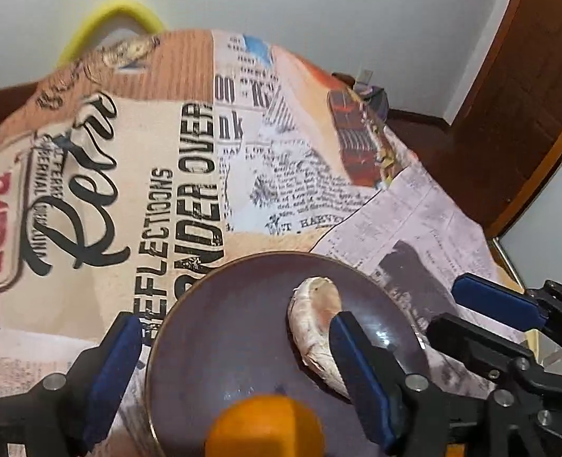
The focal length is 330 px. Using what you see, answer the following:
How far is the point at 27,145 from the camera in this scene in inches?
12.25

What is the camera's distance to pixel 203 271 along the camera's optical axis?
243 mm

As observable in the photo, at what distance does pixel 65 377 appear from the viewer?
0.214 feet

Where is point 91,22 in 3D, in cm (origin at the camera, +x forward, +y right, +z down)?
(89.6, -68.5, -79.7)

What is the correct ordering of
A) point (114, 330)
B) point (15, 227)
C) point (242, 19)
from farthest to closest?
point (242, 19) → point (15, 227) → point (114, 330)

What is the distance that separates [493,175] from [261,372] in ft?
7.042

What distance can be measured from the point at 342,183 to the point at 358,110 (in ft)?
0.709

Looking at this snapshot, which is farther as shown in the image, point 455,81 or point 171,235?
point 455,81

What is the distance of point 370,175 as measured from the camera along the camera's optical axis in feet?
1.281

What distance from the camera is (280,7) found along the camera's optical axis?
1176mm

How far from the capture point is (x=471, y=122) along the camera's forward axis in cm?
185.9

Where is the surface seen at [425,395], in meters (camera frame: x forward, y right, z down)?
(0.070, 0.038, 0.042)

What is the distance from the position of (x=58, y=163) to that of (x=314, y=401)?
31.7 centimetres

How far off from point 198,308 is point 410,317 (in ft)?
0.570

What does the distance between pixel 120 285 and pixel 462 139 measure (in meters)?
2.333

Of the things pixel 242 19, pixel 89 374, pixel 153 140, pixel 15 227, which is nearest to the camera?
pixel 89 374

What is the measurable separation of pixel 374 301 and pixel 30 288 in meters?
0.255

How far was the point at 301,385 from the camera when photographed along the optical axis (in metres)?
0.197

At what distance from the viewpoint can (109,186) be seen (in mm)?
292

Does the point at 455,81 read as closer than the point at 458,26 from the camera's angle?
No

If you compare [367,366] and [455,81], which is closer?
[367,366]

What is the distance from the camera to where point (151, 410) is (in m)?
0.150

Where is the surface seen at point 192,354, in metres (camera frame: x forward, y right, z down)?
(0.182, -0.052, 0.076)
